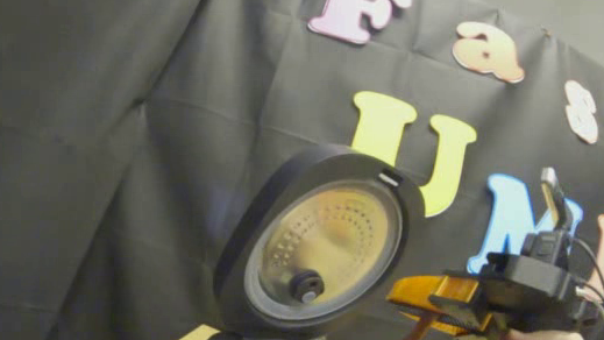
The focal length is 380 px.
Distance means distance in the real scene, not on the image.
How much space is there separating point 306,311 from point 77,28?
0.713m

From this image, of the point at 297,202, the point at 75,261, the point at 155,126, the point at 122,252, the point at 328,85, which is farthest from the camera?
the point at 328,85

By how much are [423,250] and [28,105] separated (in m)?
0.937

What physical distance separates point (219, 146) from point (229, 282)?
0.587 meters

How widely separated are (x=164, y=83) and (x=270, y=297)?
74.1 cm

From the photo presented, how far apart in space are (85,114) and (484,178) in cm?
100.7

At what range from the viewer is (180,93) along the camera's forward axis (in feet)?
2.953

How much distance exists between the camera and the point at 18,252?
51.6 cm

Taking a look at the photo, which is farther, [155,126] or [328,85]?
[328,85]

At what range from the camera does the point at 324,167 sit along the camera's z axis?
35.4 centimetres

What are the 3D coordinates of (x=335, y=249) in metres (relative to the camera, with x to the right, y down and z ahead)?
(0.041, 0.102, 0.416)

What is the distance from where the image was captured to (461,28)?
3.716 feet

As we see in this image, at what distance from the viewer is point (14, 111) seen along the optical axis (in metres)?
0.489

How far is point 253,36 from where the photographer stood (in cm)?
101.3

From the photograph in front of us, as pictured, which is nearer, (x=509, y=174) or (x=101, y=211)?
(x=101, y=211)

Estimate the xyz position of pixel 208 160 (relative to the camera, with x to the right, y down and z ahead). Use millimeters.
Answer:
(-220, -28, 862)

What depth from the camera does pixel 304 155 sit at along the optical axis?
1.159ft

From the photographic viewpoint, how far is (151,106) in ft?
2.878

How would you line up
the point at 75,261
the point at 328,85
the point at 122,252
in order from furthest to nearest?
the point at 328,85 > the point at 122,252 > the point at 75,261

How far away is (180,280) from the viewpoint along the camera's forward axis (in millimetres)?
782

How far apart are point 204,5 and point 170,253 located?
0.833m

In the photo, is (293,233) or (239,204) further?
(239,204)

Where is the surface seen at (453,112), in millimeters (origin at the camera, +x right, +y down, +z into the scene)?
(447, -190, 1009)
